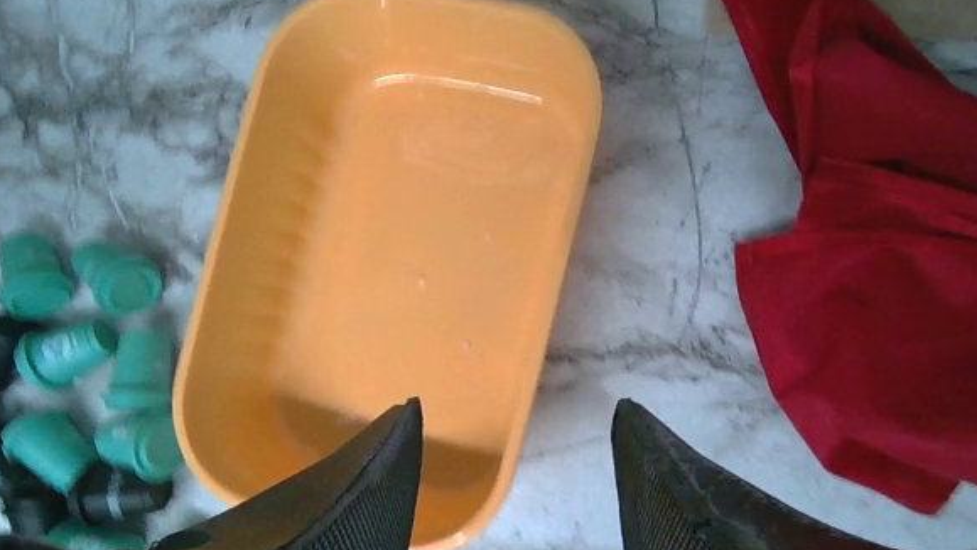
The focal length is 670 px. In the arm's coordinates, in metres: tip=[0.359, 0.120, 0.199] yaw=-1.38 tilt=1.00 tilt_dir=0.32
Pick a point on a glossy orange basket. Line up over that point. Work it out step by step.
Glossy orange basket: at (390, 247)
Where the gripper would land: (590, 420)
Gap right in the image ≈ -0.105 m
Gap up in the image ≈ 0.091 m
Image right, in the arm's axes = (cos(yaw), sin(yaw)) = (cos(-1.38), sin(-1.38)) = (0.190, -0.982)
Image up, in the arm's axes = (-sin(yaw), cos(yaw)) = (0.982, 0.190)
Move = gap right × image right + gap up × image up = -0.105 × (0.190, -0.982) + 0.091 × (0.982, 0.190) = (0.069, 0.120) m
Target = tip + move = (0.359, 0.120) + (0.069, 0.120) = (0.428, 0.240) m
Length of the move = √(0.069² + 0.120²) = 0.138 m
Lined up already (within 0.02 m)? 0.138 ≥ 0.02, so no
